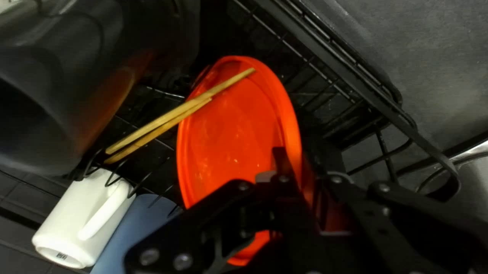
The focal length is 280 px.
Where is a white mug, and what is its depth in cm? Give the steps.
Position in the image: (82, 220)
Opposite edges: (58, 201), (111, 235)
Size in the image = sqrt((111 - 58)^2 + (235 - 201)^2) = 63 px
Real size: about 6.9 cm
Depth = focal length * real size / size in the image = 280 * 6.9 / 63 = 30.7 cm
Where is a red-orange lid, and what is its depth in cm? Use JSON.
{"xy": [232, 129], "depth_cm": 22.7}
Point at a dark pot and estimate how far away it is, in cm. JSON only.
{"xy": [46, 110], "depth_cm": 9.6}
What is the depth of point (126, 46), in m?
0.15
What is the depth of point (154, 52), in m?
0.18
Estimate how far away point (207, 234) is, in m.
0.09
